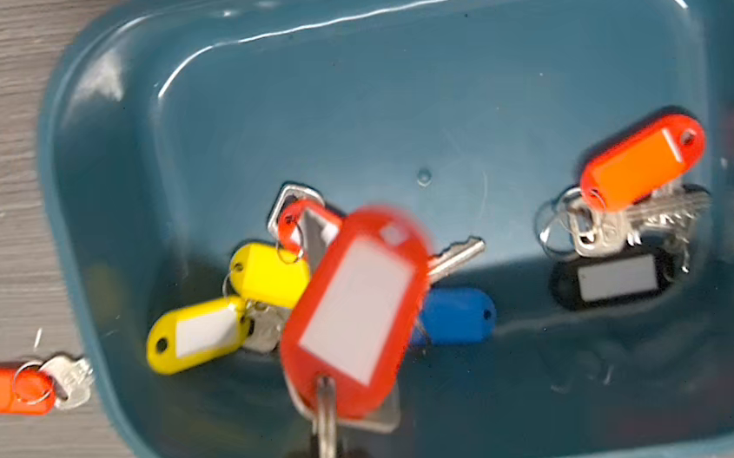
Could you tell me how far apart the spot at 473,40 and the storage box seen at 416,81 really are, in inches?
A string stretched from the spot at 473,40 to the storage box seen at 416,81 would measure 1.0 inches.
Is the storage box seen at 416,81 in excess of 6 inches from the lens? (yes/no)
yes
What distance is there between the spot at 94,260 and the spot at 730,305, in inches?
distance from the spot at 94,260 to the spot at 730,305 is roughly 9.1 inches
